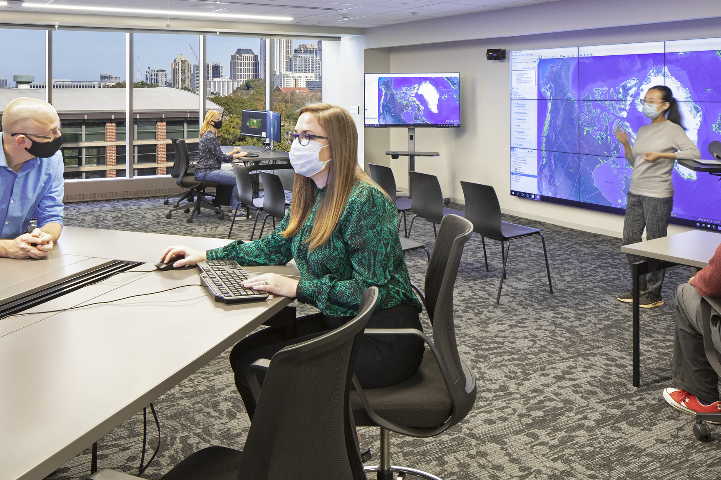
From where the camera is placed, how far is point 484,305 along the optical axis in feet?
16.6

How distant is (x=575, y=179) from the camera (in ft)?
27.2

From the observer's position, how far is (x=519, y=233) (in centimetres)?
535

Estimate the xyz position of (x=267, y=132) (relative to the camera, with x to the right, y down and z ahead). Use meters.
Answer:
(-1.24, -1.44, 9.69)

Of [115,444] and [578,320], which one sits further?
[578,320]

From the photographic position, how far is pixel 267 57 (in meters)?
11.7

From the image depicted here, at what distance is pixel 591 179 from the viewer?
8.07 m

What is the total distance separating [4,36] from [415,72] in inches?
224

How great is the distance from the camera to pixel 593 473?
2.75 m

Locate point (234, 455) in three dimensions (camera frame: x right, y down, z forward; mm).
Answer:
(-289, 497, 1661)

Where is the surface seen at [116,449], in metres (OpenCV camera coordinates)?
(-0.96, 0.83, 2.82)

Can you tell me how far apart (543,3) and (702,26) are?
181 cm

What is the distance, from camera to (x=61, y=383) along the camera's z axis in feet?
4.67

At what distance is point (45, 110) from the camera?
2677 millimetres

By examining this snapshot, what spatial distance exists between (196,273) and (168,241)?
1.92 feet

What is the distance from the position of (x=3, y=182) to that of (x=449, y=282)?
1.82 metres

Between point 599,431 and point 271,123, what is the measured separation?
23.9 ft

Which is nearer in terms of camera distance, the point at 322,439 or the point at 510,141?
the point at 322,439

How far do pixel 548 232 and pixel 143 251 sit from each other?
20.0 feet

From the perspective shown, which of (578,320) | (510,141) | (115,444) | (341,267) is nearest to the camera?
(341,267)

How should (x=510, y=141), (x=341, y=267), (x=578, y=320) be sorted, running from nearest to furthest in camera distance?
1. (x=341, y=267)
2. (x=578, y=320)
3. (x=510, y=141)

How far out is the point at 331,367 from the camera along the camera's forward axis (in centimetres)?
125

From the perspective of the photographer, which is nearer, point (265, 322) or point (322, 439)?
point (322, 439)
